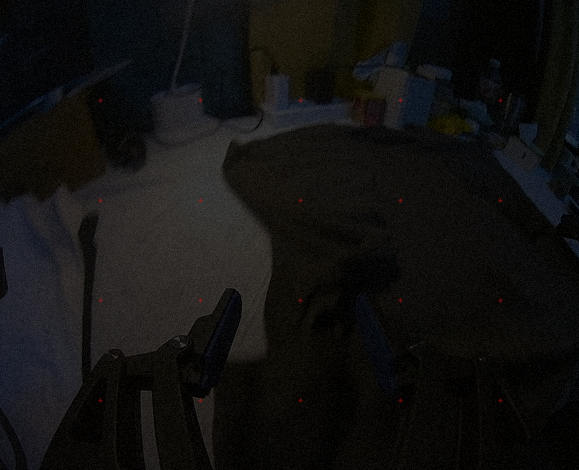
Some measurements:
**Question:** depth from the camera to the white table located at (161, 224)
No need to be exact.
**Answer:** about 0.22 m

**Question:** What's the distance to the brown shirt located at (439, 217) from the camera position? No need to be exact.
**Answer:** about 0.24 m

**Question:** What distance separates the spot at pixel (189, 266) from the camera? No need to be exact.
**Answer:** about 0.19 m

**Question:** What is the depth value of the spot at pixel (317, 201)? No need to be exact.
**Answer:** about 0.24 m

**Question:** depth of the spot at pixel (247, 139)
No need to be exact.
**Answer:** about 0.35 m

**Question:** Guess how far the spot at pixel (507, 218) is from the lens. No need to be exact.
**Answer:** about 0.24 m

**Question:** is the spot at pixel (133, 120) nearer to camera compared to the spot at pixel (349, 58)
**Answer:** yes

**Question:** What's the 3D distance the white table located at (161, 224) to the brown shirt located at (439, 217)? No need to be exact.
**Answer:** about 0.30 m

